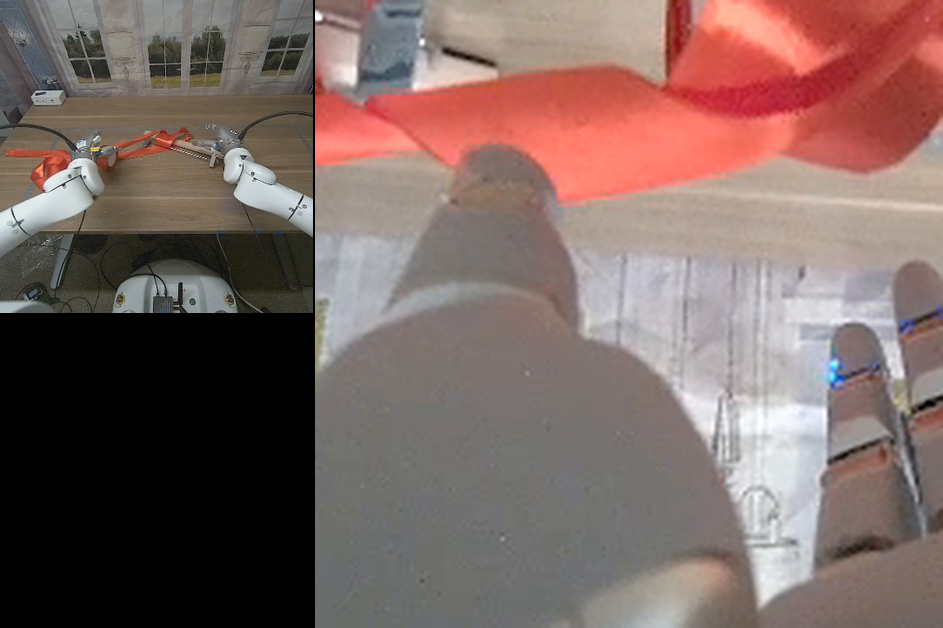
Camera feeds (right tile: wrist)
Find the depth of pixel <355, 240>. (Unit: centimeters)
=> Depth: 66.6 centimeters.
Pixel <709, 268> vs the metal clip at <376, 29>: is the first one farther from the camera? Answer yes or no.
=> yes
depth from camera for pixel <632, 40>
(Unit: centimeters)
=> Looks like 30.5 centimeters.
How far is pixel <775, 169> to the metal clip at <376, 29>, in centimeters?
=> It comes to 20.2 centimeters.
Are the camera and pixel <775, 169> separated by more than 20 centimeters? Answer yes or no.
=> yes
